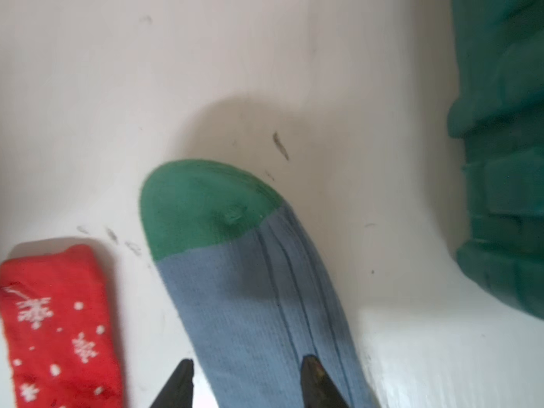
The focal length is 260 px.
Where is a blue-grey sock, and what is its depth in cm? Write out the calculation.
Location: (247, 288)
Edge pixels: (194, 350), (335, 291)
Span in the image = √((335 - 194)² + (350 - 291)²) = 153 px
Actual span ≈ 7.2 cm
Depth = focal length × actual span / span in the image = 260 × 7.2 / 153 = 12.2 cm
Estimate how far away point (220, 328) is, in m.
0.122
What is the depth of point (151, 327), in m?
0.136
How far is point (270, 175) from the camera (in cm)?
11.8
